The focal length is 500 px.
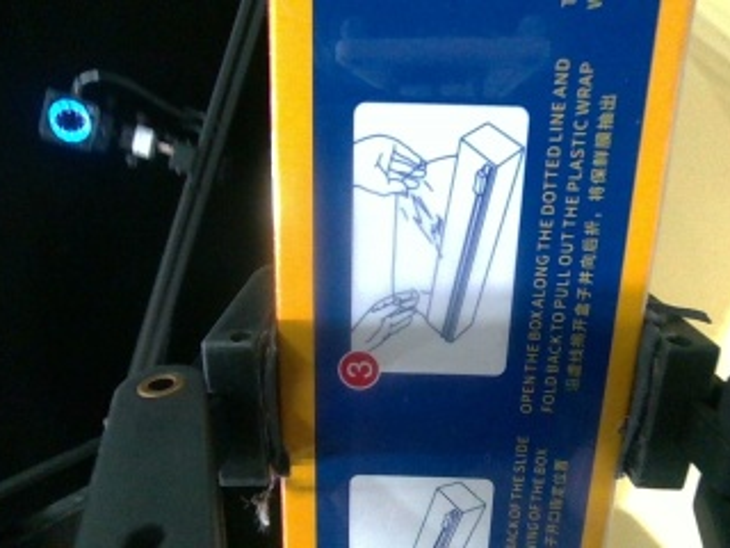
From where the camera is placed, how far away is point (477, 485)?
83mm

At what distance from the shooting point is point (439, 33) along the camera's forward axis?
0.217ft

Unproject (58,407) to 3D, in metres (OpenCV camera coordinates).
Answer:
(-0.526, 0.230, 0.868)

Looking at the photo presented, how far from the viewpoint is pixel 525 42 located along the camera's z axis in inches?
2.58

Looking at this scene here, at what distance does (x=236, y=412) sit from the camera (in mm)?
75

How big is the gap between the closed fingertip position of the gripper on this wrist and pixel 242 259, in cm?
82.5

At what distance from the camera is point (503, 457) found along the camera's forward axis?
8.2 centimetres

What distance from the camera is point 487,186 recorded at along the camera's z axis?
2.80 inches

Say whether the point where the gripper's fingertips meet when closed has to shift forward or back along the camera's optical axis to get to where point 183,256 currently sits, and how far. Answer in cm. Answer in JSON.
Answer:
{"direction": "forward", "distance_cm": 73.7}

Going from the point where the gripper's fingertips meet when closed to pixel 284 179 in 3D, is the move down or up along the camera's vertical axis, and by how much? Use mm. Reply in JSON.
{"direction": "up", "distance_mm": 20}

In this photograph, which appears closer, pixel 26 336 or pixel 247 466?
pixel 247 466

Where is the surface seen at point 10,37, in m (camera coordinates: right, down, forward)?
(-0.509, -0.340, 0.729)

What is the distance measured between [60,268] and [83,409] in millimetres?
256

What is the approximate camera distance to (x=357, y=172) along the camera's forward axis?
72mm

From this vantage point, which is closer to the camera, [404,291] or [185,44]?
[404,291]

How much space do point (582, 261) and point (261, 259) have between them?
0.871 meters

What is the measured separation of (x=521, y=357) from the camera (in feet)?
0.253

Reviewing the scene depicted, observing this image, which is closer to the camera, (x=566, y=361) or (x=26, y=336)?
(x=566, y=361)

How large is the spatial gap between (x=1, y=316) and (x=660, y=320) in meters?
0.957

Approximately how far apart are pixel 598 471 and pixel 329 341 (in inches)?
1.97

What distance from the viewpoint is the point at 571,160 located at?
6.9 cm

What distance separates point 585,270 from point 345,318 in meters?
0.037

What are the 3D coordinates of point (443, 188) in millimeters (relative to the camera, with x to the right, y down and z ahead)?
(11, -12, 72)

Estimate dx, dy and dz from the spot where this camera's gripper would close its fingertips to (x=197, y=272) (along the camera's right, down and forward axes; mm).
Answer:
(-304, -8, 764)
